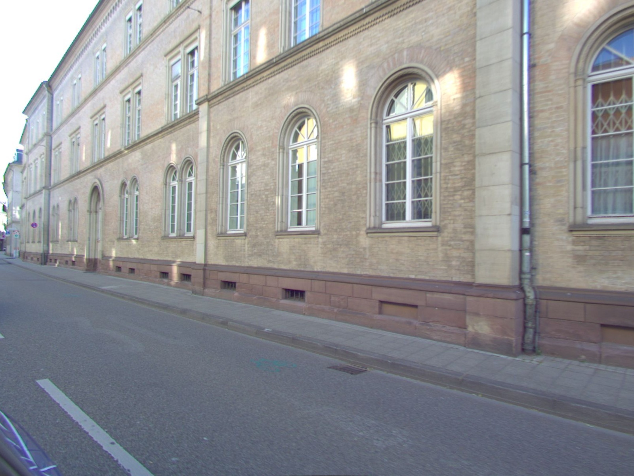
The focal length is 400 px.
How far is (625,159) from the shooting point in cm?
531

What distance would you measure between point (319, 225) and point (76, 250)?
888 inches

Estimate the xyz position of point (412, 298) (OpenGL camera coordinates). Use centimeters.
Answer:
(162, -100, -664)

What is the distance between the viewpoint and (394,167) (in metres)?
7.91

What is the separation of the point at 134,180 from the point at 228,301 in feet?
33.5

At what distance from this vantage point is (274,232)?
9667mm

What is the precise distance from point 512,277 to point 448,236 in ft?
3.92

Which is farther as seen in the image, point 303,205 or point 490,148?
point 303,205

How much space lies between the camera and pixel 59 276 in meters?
21.6

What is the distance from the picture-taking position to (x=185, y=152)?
14241 millimetres

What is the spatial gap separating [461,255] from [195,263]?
28.9 feet

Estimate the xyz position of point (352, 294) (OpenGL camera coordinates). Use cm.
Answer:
(69, -106, -765)

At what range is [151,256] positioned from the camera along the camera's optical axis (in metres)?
16.1

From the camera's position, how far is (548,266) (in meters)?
5.53

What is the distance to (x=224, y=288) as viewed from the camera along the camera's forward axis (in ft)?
37.2

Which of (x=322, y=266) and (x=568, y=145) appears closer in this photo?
(x=568, y=145)

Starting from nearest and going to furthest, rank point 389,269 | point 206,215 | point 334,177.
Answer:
point 389,269 < point 334,177 < point 206,215

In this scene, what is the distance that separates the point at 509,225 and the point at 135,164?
16737 mm

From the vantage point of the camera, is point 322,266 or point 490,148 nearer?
point 490,148

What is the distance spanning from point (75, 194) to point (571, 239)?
28326 mm

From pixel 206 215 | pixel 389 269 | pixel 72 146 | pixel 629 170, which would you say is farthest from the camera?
pixel 72 146

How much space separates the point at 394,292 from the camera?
6.91 m

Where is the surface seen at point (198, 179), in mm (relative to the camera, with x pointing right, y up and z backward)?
(-3730, 1799, -12564)
